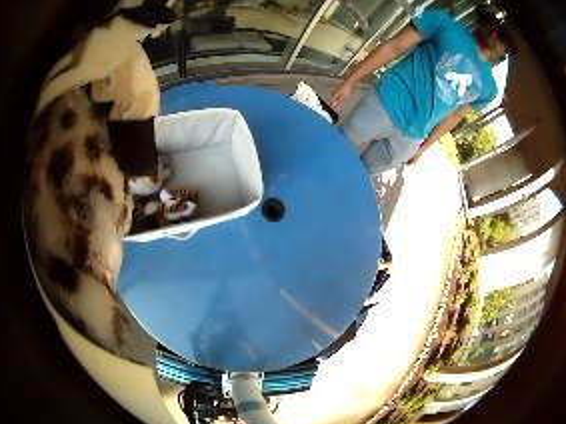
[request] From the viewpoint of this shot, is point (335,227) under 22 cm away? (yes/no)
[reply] no
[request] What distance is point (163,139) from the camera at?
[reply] 28.4 cm
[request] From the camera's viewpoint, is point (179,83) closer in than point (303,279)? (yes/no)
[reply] no
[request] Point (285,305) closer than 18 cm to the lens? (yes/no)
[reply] no
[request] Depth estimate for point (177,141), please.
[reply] 31.5 cm
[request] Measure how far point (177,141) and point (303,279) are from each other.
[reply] 52.7 cm
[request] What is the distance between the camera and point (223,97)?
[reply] 45.2 cm
